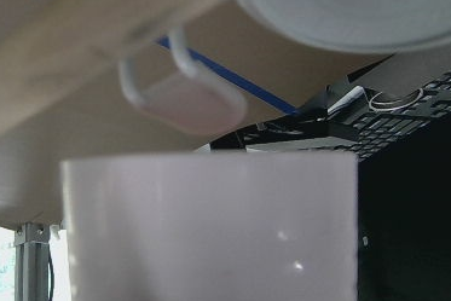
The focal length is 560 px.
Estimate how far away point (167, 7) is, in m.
0.071
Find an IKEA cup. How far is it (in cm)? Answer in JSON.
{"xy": [212, 260], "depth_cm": 9.4}
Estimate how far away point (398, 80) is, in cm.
54.4
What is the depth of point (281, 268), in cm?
9.6
